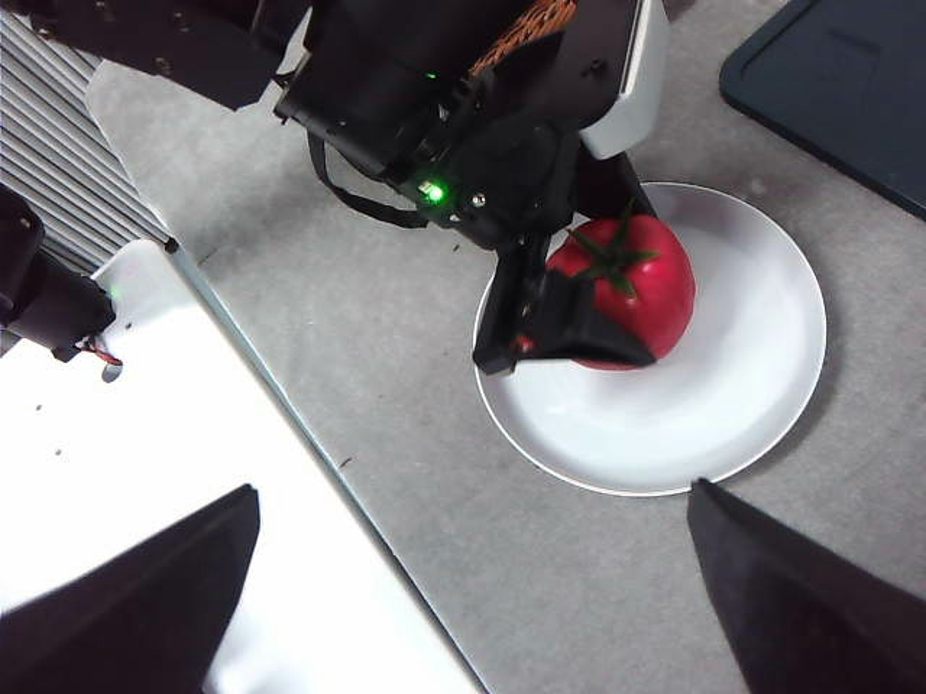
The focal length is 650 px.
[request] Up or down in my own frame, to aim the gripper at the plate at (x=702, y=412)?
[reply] Shift down.
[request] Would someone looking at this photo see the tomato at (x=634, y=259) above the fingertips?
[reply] Yes.
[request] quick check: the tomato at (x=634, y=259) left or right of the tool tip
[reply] The tomato at (x=634, y=259)? right.
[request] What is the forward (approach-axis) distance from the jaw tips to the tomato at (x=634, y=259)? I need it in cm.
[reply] About 18.9 cm along the axis.
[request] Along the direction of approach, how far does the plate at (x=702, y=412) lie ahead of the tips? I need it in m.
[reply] About 0.202 m, forward only.
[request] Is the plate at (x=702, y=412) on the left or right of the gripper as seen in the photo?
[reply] From what I can see, right.
